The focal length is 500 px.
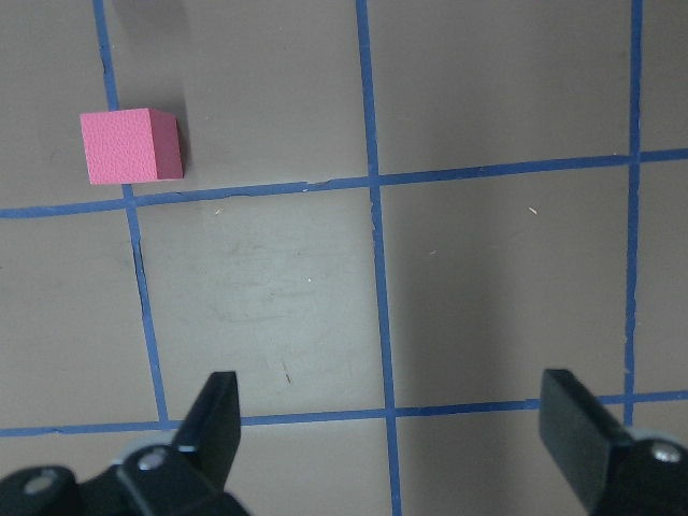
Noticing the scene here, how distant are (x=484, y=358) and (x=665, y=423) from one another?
197 millimetres

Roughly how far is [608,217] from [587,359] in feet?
0.465

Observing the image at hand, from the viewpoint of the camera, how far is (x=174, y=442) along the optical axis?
4.24 inches

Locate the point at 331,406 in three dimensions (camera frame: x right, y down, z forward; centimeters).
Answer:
(-2.2, 15.7, 52.3)

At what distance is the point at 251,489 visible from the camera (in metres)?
0.546

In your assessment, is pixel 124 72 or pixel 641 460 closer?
pixel 641 460

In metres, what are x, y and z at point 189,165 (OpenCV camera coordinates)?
(-0.157, -0.088, 0.482)

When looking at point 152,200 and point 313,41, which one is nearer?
point 313,41

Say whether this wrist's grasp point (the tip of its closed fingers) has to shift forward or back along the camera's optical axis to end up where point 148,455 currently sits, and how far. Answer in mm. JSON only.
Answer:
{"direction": "back", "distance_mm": 62}

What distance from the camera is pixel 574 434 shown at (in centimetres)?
12.2

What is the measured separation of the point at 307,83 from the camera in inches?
18.22

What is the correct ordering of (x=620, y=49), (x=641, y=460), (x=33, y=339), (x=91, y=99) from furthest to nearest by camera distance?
(x=33, y=339), (x=91, y=99), (x=620, y=49), (x=641, y=460)

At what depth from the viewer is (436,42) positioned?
1.478ft

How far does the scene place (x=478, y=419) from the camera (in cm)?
51.7

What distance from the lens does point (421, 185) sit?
1.559 feet

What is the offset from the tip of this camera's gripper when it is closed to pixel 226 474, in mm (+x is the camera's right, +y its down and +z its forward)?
(-44, 18, -30)

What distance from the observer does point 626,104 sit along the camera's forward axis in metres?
0.452

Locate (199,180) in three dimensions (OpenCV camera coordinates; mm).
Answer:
(-148, -74, 485)

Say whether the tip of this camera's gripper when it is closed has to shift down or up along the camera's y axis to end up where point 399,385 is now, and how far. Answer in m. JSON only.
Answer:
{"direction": "down", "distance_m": 0.093}

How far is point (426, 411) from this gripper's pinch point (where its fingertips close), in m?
0.384

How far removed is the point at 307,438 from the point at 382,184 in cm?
27.6

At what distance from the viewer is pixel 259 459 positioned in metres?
0.538

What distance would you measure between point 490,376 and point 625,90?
0.970 ft

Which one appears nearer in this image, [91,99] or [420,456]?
[91,99]

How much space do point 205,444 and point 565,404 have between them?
88 millimetres

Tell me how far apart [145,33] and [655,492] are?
1.676ft

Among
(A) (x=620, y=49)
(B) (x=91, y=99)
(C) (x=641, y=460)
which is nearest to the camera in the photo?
(C) (x=641, y=460)
